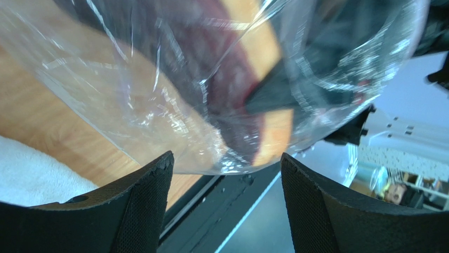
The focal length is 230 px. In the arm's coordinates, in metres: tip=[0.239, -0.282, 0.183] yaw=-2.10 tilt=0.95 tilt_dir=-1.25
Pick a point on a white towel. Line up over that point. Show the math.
White towel: at (39, 182)
Where the gripper would land: (129, 120)
Gap right in the image ≈ -0.093 m
Gap up in the image ≈ -0.031 m
Image right, in the arm's axes = (cos(yaw), sin(yaw)) = (cos(-2.10), sin(-2.10)) = (-0.505, -0.863)
Image up, in the arm's axes = (-sin(yaw), cos(yaw)) = (0.863, -0.505)
Move = gap right × image right + gap up × image up = -0.093 × (-0.505, -0.863) + (-0.031) × (0.863, -0.505) = (0.020, 0.096) m
New position = tip + move = (0.239, -0.282) + (0.020, 0.096) = (0.259, -0.186) m
Length of the move = √(0.020² + 0.096²) = 0.098 m
Lined up before moving (within 0.02 m)? 0.098 ≥ 0.02, so no
